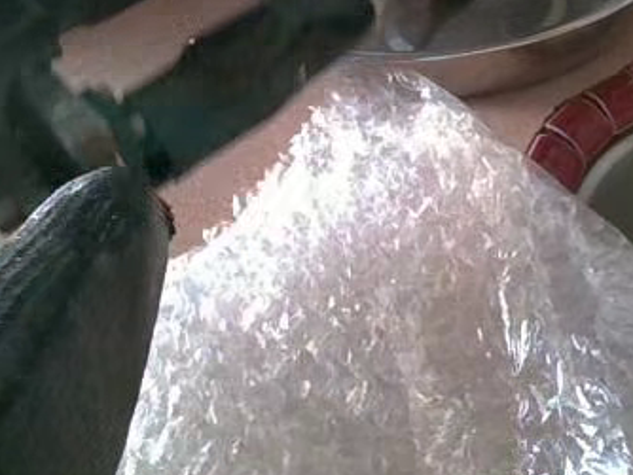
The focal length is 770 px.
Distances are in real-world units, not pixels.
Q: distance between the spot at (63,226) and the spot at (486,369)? 0.093 m
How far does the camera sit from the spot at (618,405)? 0.130 m
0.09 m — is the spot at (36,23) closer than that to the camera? No
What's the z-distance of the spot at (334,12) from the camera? 0.201 m
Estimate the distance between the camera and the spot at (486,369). 0.147 m
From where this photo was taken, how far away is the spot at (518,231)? 0.165 m
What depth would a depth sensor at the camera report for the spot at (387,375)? 0.158 m
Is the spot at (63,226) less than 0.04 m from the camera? No
